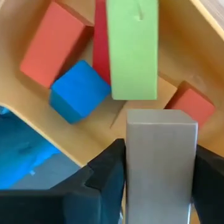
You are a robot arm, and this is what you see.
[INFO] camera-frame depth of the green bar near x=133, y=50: 10.8 centimetres
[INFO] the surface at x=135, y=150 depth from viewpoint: 7.9 centimetres
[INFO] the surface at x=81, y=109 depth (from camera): 14.3 centimetres
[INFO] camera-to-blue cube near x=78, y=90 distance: 14.1 centimetres
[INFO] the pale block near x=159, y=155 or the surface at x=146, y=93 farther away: The surface at x=146, y=93
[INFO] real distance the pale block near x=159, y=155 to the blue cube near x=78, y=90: 8.1 centimetres
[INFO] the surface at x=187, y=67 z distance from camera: 16.5 centimetres
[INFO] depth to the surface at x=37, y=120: 16.5 centimetres
